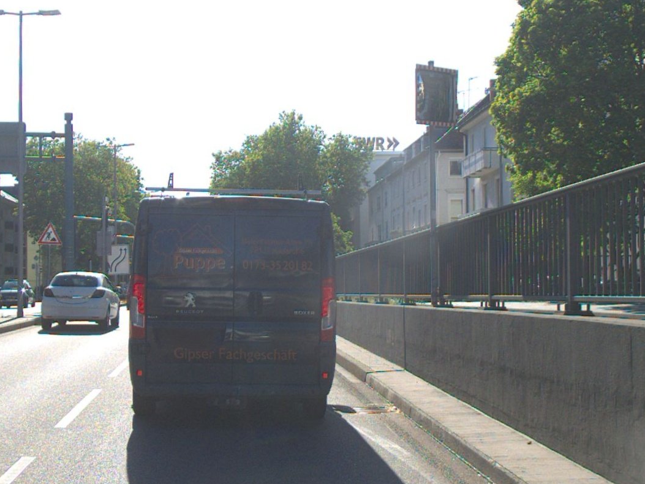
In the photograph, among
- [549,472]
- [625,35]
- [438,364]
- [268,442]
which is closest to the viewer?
[549,472]

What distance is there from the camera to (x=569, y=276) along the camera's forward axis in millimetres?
8515

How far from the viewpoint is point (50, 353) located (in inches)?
687

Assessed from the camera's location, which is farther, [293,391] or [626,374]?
[293,391]

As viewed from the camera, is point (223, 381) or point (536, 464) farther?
point (223, 381)

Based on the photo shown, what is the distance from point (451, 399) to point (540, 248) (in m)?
2.22

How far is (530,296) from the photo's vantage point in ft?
30.9

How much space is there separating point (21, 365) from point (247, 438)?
293 inches

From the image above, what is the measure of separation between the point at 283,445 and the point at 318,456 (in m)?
0.53

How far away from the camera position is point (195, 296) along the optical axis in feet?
30.0

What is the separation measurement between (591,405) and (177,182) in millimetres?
4535

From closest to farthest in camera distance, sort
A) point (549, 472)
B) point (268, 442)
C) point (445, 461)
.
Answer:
point (549, 472)
point (445, 461)
point (268, 442)

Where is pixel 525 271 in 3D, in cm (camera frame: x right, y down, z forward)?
(194, 27, 964)

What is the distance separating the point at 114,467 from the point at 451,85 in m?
7.31

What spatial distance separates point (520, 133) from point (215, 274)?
24508mm

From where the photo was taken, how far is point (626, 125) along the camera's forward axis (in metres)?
27.3

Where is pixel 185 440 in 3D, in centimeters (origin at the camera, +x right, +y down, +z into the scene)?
(-122, 168, 874)

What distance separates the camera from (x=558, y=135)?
3068 cm

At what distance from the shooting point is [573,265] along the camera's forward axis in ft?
27.5

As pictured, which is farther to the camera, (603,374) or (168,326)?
(168,326)

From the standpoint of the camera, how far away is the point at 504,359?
9124 millimetres

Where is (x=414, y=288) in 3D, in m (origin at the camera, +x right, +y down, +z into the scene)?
(1.38, 0.67, 14.99)

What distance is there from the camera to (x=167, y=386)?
920cm
